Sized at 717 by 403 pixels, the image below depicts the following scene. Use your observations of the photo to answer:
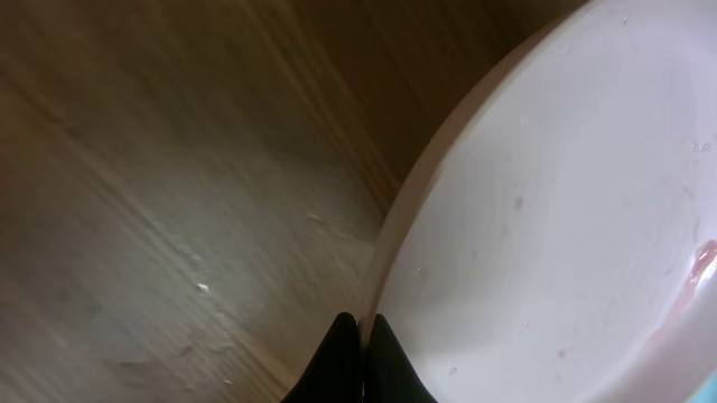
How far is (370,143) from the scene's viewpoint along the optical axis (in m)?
0.246

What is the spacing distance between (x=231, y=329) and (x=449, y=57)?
254mm

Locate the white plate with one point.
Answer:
[560, 213]

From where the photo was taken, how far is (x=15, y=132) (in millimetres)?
224

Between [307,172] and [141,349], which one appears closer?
[307,172]

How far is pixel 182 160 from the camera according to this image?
235 mm

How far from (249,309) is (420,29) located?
23.1 centimetres

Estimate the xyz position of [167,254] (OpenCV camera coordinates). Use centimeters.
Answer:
(-13.6, 3.7, 25.5)

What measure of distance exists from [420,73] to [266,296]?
0.634 feet

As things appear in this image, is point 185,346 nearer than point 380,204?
No

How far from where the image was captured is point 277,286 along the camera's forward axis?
10.68 inches

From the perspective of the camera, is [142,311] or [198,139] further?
[142,311]

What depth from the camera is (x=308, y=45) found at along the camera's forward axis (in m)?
0.223

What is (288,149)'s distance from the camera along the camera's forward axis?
0.240 m

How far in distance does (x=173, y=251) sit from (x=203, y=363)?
10.3cm

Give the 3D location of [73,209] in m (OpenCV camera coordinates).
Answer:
(-0.193, 0.005, 0.241)

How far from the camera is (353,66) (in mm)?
229

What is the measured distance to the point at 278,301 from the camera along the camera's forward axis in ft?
0.906
